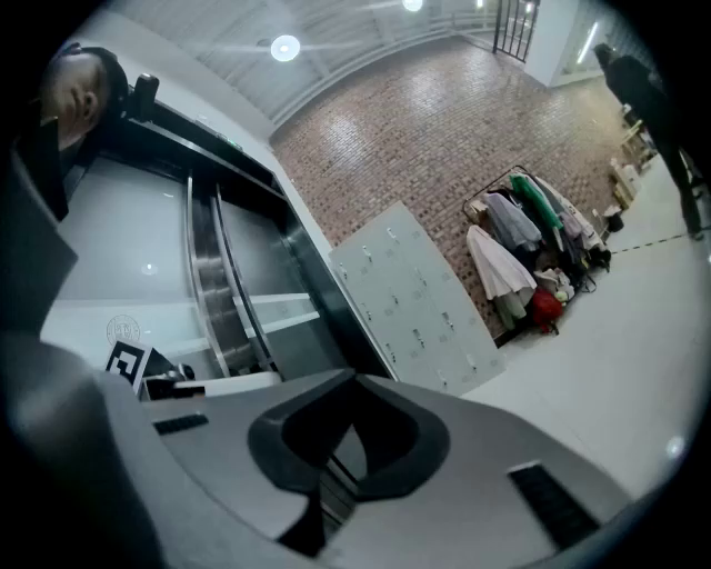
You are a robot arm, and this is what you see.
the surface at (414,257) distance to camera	1.42 meters
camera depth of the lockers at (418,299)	1.40 meters
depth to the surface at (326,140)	2.30 meters
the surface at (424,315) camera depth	1.38 meters
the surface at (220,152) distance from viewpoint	1.24 meters
